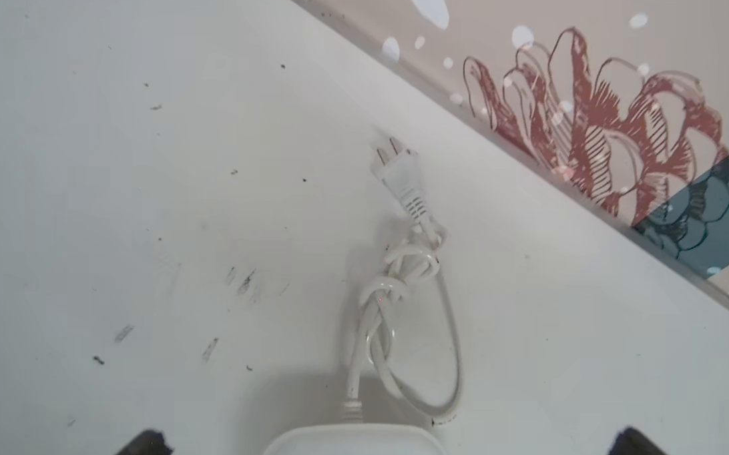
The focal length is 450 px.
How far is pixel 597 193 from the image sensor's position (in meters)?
0.419

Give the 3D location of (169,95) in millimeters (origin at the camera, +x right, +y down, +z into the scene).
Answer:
(-126, -81, 292)

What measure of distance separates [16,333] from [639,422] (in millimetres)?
361

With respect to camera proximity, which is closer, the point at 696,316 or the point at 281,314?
the point at 281,314

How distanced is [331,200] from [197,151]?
88mm

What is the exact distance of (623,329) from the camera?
1.103 ft

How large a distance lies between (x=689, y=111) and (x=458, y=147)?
0.605 ft

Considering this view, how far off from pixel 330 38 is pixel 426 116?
10.1cm

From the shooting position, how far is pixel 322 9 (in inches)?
16.14

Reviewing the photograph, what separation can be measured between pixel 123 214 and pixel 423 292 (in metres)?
0.179

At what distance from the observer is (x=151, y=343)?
22.7 centimetres

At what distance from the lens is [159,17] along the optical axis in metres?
0.318

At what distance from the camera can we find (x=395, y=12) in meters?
0.388

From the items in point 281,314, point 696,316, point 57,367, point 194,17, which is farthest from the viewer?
point 696,316

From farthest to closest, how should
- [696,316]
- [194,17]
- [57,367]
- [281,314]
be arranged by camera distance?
[696,316] → [194,17] → [281,314] → [57,367]

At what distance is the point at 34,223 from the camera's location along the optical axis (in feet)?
0.764

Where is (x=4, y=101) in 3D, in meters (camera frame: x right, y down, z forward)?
(-0.199, -0.067, 0.255)

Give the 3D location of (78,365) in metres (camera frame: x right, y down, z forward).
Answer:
(-0.128, 0.057, 0.214)

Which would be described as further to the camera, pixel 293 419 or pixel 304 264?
pixel 304 264

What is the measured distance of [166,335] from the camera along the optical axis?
0.231m

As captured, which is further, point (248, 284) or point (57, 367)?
point (248, 284)

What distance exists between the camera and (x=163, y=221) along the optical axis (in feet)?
0.838

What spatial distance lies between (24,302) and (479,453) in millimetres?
240
